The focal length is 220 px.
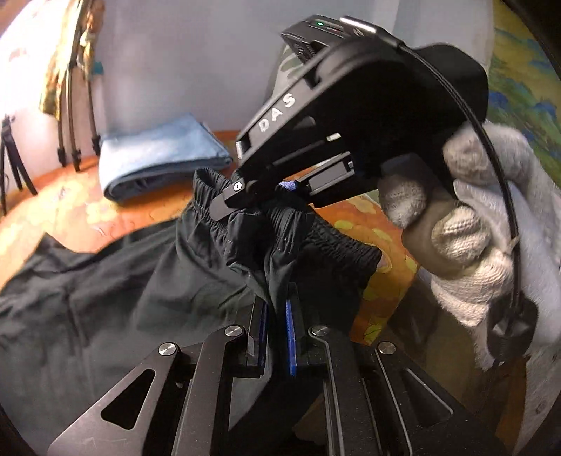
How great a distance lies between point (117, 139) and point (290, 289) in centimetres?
49.8

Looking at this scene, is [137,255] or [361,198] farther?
[361,198]

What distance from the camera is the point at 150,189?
303 millimetres

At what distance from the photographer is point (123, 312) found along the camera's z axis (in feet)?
0.470

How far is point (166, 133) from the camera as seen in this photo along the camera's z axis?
0.410 meters

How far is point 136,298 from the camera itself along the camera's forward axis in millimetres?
153

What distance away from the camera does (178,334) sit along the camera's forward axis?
13.7 cm

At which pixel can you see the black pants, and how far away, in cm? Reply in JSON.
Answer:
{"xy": [105, 298], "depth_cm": 14.1}

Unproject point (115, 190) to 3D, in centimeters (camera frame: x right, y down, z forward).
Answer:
(-24.1, -6.3, 25.2)

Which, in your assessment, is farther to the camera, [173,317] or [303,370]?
[173,317]

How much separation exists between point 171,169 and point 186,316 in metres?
0.251

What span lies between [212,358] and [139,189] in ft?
1.046

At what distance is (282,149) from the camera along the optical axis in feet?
0.286

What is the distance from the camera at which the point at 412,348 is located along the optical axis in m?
0.544

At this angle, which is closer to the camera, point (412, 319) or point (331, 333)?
point (331, 333)

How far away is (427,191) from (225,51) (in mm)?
657

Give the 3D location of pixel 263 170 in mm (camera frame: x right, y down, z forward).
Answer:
(-7, -31, 106)

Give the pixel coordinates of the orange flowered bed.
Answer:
(60, 207)

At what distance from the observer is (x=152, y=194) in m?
0.303
